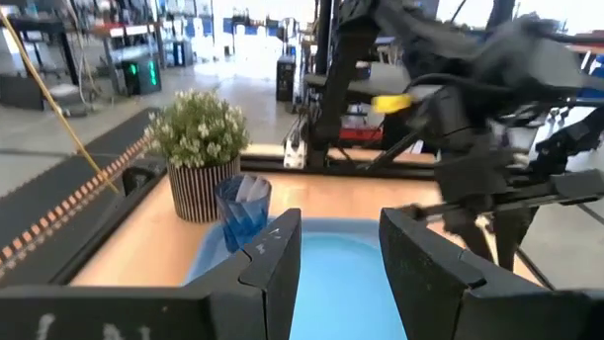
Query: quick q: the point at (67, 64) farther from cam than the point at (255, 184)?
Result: yep
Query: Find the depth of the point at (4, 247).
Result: around 1.64m
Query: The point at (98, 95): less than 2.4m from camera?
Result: nope
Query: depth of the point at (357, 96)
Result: around 1.04m
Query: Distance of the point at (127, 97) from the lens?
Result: around 4.06m
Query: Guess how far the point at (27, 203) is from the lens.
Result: around 1.98m
